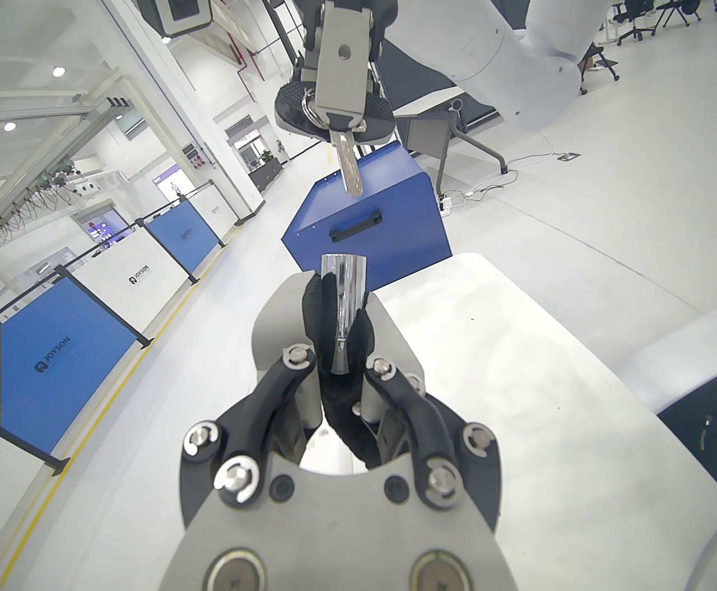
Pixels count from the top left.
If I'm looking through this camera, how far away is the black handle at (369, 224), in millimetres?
663 millimetres

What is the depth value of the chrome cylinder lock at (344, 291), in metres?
0.112 metres

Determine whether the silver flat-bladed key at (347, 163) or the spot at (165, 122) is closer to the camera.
The silver flat-bladed key at (347, 163)

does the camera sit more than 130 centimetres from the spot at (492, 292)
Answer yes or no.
No

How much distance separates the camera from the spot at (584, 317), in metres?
1.031 metres

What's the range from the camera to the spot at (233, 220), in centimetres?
579.8 centimetres

